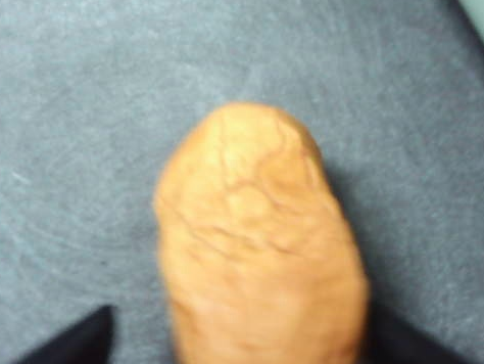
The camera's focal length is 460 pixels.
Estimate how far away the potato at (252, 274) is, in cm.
11.2
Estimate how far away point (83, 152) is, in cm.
17.7
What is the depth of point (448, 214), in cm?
15.6
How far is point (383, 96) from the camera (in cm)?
17.5
